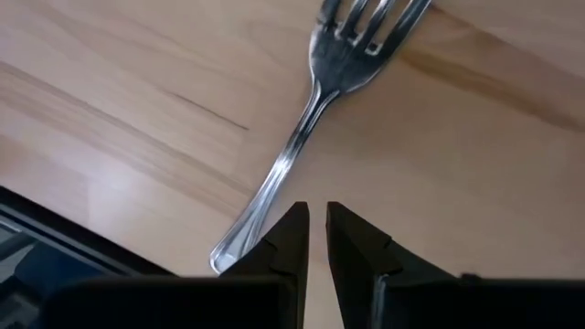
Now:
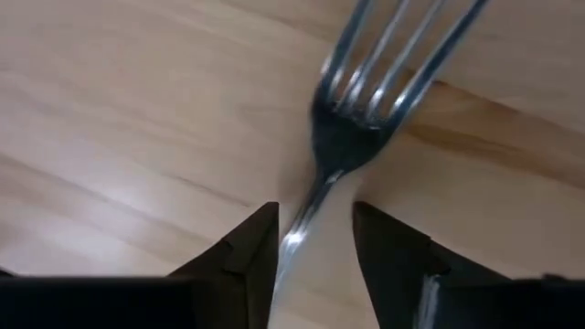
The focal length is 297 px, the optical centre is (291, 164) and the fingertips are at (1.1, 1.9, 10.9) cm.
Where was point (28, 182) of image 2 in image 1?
[30, 93]
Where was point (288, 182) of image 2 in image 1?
[284, 105]
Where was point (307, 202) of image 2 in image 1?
[298, 128]
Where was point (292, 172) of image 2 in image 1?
[290, 95]
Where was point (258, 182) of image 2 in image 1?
[256, 104]
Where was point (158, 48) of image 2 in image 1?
out of view
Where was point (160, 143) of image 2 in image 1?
[165, 58]
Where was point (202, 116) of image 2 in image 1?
[209, 33]
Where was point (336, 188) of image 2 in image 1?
[329, 112]
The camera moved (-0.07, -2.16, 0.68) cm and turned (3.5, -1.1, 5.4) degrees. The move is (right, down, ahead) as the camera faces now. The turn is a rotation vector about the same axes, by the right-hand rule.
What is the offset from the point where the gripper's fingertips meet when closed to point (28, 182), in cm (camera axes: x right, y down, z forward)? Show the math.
Same point in image 1: (30, 93)
Lens distortion: small
Corrected for the turn = (30, 93) rotated by (-3.5, 1.1, -5.4) degrees = (38, 137)
Shift in y = 137 − 182 = -45 px
Pixels from centre = 137 − 164 = -27 px
Depth = (focal length × move down − pixels from centre × move ahead) ÷ shift = (297 × (-2.16) − (-27) × 0.68) ÷ (-45) = (-641.52 − (-18.36)) ÷ (-45) = -623.16 ÷ (-45) = 13.8 cm
Right of the camera = (x − centre x) × depth ÷ focal length = (28 − 291) × 13.8 ÷ 297 = -12.2 cm
Down from the camera = (y − centre y) × depth ÷ focal length = (182 − 164) × 13.8 ÷ 297 = 0.8 cm
From the fingertips = (right, down, depth) − fingertips = (-12.2, 0.8, 13.8) − (1.1, 1.9, 10.9) = (-13.3, -1.1, 2.9) cm
Is that point where the fingertips would close? no
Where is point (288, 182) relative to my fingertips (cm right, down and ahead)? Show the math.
Same point in image 1: (284, 105)
Lens distortion: small
Corrected for the turn = (284, 105) rotated by (-3.5, 1.1, -5.4) degrees = (285, 124)
Shift in y = 124 − 182 = -58 px
Pixels from centre = 124 − 164 = -40 px
Depth = (focal length × move down − pixels from centre × move ahead) ÷ shift = (297 × (-2.16) − (-40) × 0.68) ÷ (-58) = (-641.52 − (-27.2)) ÷ (-58) = -614.32 ÷ (-58) = 10.6 cm
Right of the camera = (x − centre x) × depth ÷ focal length = (288 − 291) × 10.6 ÷ 297 = -0.1 cm
Down from the camera = (y − centre y) × depth ÷ focal length = (182 − 164) × 10.6 ÷ 297 = 0.6 cm
From the fingertips = (right, down, depth) − fingertips = (-0.1, 0.6, 10.6) − (1.1, 1.9, 10.9) = (-1.2, -1.3, -0.3) cm
Is that point where the fingertips would close? maybe
